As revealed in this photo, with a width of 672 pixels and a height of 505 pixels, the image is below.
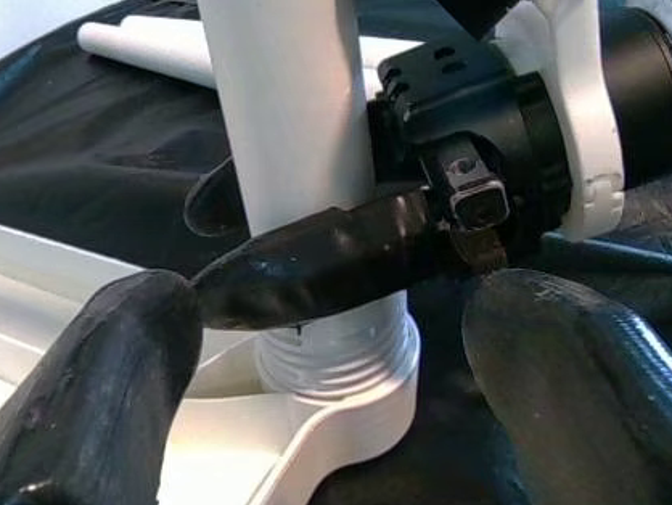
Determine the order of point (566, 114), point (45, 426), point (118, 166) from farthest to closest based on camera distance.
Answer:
point (118, 166), point (566, 114), point (45, 426)

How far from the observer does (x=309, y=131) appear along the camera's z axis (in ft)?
0.526

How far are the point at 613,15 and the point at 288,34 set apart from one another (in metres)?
0.084

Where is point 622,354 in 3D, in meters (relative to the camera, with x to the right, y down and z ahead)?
(0.030, 0.011, 0.070)

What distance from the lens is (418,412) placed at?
0.212 metres

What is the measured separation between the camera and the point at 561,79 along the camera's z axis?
15.3 centimetres

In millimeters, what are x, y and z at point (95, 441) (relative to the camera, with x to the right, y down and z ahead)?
(-23, 18, 60)

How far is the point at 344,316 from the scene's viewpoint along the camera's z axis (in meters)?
0.180

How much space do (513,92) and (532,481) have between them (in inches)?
4.01

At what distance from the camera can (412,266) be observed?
159 mm

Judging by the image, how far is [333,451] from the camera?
0.630 ft

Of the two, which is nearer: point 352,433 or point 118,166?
point 352,433

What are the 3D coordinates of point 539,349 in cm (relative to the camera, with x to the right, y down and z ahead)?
(2.5, 1.2, 8.2)

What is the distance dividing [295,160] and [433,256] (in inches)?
1.63

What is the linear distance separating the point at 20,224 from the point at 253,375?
0.182m

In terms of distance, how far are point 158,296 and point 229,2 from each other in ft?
0.283

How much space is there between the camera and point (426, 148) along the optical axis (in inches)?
6.32

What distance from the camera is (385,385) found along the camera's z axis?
192 mm

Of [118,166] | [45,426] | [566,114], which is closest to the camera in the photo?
[45,426]

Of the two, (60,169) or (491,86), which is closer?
(491,86)

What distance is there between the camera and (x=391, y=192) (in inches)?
6.96

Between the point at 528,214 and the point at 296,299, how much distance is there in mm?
60

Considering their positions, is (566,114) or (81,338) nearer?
(81,338)
